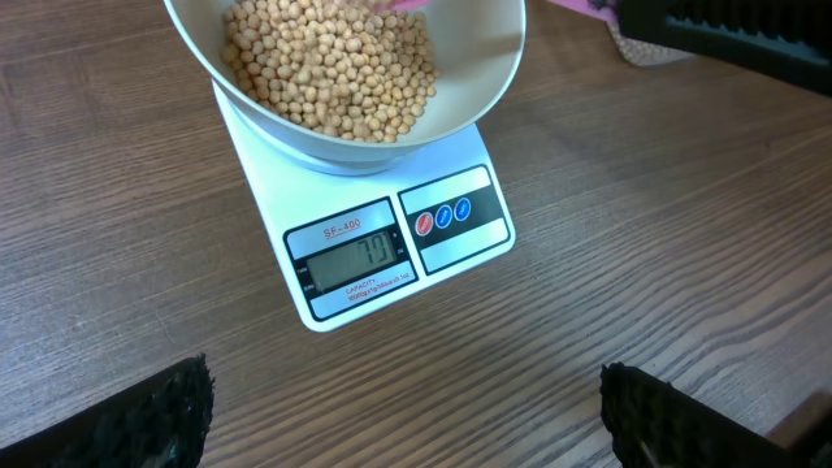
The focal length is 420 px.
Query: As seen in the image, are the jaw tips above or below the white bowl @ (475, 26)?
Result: below
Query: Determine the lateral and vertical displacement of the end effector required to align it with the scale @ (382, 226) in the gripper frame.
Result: 0.8 in left, 1.5 in down
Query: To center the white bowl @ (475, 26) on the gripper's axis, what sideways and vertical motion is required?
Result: 1.3 in right, 2.9 in up
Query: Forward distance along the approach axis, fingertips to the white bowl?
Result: 7.9 in
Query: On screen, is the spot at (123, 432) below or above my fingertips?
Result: below
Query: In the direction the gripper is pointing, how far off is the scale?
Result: 6.4 in
